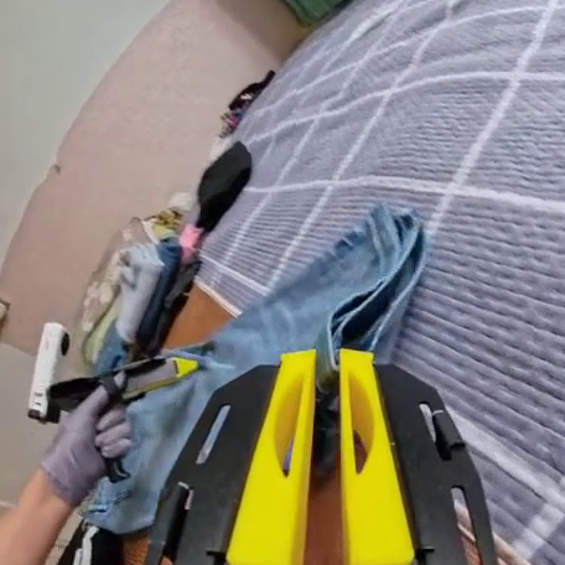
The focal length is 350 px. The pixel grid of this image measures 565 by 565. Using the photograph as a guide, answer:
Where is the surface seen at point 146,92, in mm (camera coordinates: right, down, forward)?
(-682, -953, 1587)

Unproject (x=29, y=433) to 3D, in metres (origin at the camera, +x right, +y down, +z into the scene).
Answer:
(-1.552, 0.779, 1.675)

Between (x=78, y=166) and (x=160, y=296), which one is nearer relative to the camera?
(x=160, y=296)

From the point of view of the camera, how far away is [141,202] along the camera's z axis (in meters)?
1.694

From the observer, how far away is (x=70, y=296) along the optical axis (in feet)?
5.429

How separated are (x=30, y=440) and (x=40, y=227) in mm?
1218

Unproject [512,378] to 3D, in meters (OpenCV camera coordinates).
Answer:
(0.154, 0.059, 0.194)

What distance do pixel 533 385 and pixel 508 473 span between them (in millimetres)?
61

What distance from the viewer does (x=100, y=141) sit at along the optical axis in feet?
5.150

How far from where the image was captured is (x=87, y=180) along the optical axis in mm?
1587

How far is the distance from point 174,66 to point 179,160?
1.618ft

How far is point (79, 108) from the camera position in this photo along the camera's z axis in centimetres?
146.6

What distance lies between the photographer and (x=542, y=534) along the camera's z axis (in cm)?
12.5

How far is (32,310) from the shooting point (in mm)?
1597

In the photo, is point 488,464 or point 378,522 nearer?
point 378,522

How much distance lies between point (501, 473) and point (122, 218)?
6.017 feet

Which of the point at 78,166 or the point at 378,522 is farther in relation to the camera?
the point at 78,166

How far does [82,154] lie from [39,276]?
2.052 feet

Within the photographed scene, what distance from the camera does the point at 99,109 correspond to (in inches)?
60.38

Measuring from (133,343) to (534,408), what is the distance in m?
0.979

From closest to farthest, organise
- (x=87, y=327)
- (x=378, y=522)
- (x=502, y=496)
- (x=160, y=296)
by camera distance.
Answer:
(x=378, y=522)
(x=502, y=496)
(x=160, y=296)
(x=87, y=327)

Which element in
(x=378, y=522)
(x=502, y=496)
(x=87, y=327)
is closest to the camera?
(x=378, y=522)

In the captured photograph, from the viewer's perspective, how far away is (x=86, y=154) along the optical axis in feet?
5.115
